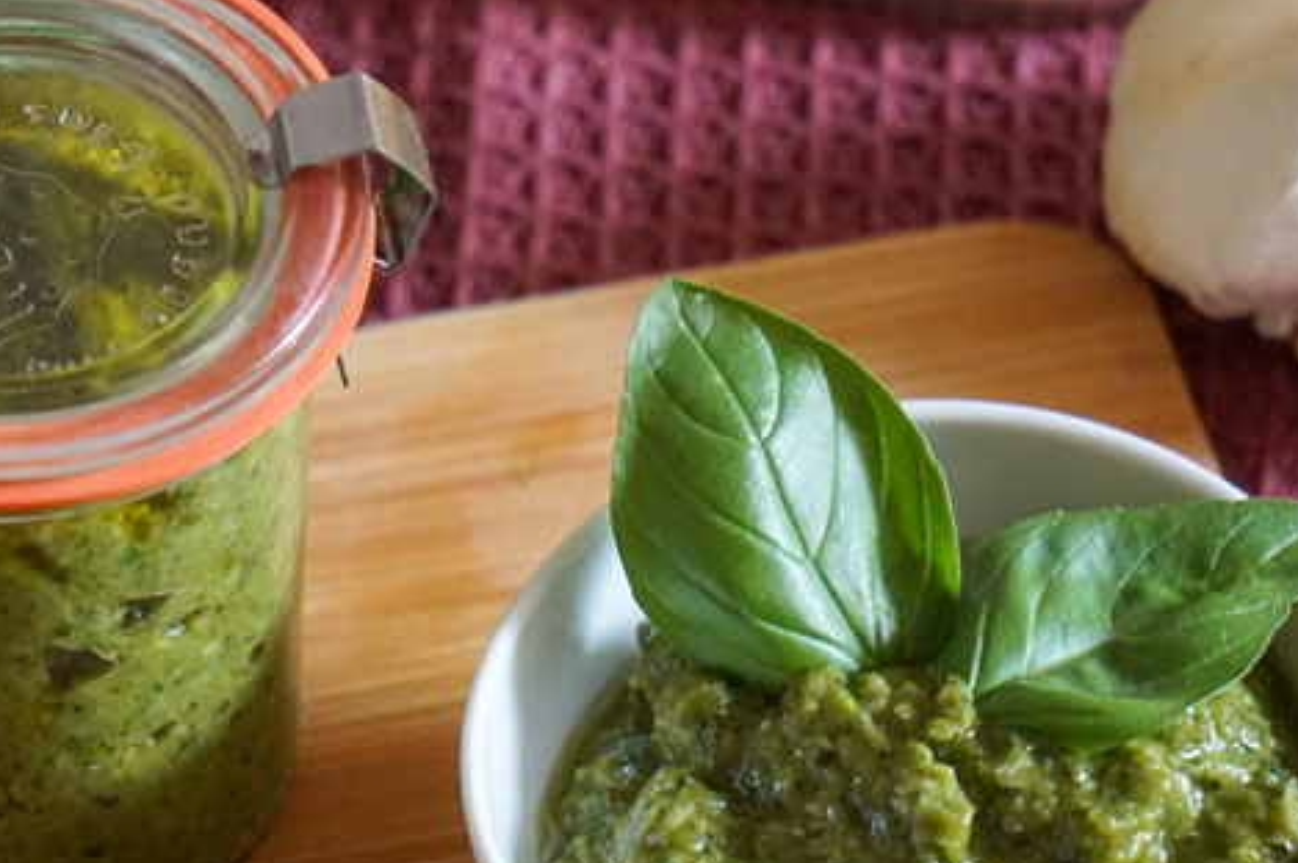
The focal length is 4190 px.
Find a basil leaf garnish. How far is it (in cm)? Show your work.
Pixel: (773, 496)
Edge pixels: (646, 302), (887, 665)
Apparent span = √((887 - 646)² + (665 - 302)²) = 436 px
Real span ≈ 4.2 cm
Distance from the camera = focal length × real span / apparent span = 4190 × 4.2 / 436 = 40.4 cm
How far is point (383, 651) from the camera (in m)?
0.456
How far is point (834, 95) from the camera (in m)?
0.531
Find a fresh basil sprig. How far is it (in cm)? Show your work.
Pixel: (873, 540)
Edge pixels: (618, 441), (1260, 656)
Apparent span = √((1260 - 618)² + (656 - 441)²) = 677 px
Real span ≈ 6.5 cm
Distance from the camera = focal length × real span / apparent span = 4190 × 6.5 / 677 = 40.2 cm
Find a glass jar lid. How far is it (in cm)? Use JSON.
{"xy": [12, 219], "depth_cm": 38.9}
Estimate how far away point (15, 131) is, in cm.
39.7
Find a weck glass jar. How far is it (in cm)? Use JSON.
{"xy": [9, 402], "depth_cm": 37.6}
